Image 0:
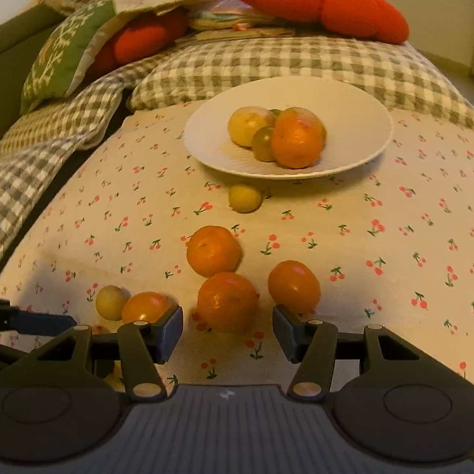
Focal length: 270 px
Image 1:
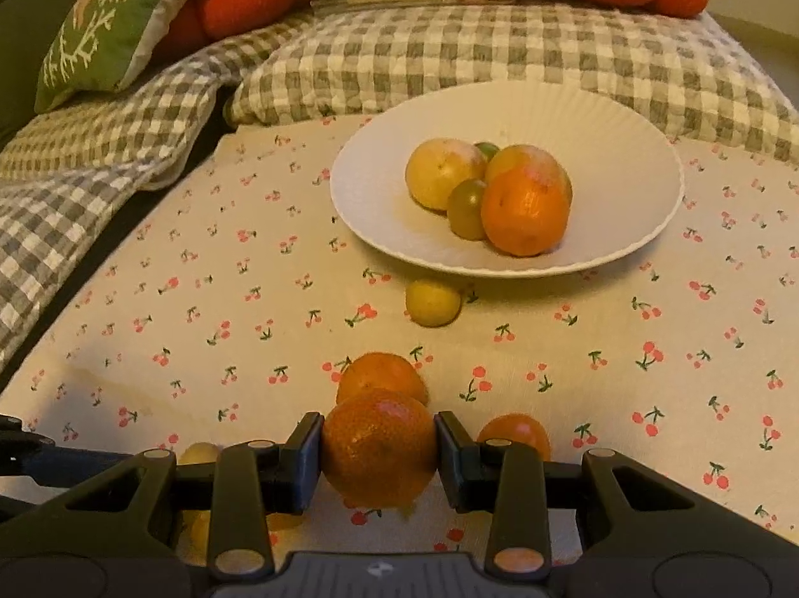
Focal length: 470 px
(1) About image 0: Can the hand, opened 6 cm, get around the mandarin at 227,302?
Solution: Yep.
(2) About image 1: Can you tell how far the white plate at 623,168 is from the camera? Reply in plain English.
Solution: The picture puts the white plate at 623,168 at a depth of 25.4 cm.
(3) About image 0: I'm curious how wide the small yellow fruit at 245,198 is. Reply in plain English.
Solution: The width of the small yellow fruit at 245,198 is 2.9 cm.
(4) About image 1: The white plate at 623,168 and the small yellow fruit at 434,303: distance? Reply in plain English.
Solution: A straight line from the white plate at 623,168 to the small yellow fruit at 434,303 would be 15.2 cm long.
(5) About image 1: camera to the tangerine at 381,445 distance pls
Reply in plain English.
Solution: The camera depth at the tangerine at 381,445 is 12.1 cm.
